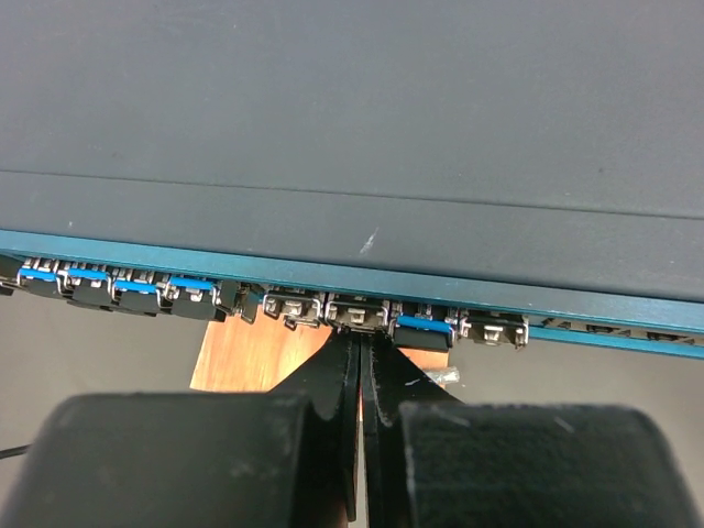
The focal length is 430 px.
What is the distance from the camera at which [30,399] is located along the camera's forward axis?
1.360 ft

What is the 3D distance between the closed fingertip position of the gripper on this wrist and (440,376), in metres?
0.224

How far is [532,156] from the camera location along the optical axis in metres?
0.086

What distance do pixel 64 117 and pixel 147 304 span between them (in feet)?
0.182

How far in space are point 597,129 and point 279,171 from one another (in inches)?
2.61

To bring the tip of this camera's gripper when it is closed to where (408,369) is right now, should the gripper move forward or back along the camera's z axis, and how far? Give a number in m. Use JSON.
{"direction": "back", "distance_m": 0.055}

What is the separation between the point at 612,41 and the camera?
0.091m

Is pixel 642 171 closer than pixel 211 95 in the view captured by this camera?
Yes

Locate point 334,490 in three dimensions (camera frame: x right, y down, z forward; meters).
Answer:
(-0.003, 0.032, 0.061)

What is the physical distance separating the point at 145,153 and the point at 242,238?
0.036m

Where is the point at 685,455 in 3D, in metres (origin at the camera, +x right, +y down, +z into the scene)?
(0.246, 0.143, 0.319)

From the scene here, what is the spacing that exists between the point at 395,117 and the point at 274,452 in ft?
0.255

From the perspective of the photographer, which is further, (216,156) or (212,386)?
(212,386)

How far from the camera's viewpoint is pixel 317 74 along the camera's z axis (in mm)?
101

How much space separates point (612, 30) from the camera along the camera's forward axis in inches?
3.60

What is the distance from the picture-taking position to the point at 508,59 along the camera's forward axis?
0.306ft

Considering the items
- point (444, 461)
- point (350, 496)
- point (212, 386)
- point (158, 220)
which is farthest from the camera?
point (212, 386)

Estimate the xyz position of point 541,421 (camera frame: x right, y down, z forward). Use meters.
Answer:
(0.014, 0.012, 0.033)

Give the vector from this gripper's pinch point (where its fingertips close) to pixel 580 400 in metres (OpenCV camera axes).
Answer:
(0.178, 0.091, 0.194)

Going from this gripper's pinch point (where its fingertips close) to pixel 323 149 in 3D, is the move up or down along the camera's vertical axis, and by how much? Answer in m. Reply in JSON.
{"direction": "up", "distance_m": 0.045}

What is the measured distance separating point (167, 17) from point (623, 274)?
0.129m

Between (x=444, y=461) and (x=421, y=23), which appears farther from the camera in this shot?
(x=421, y=23)

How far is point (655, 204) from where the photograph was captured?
0.080m

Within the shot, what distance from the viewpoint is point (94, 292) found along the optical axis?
4.23 inches

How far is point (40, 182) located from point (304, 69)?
72mm

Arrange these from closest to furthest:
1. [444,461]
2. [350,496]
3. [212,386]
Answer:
[444,461] → [350,496] → [212,386]

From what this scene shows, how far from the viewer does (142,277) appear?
0.339 ft
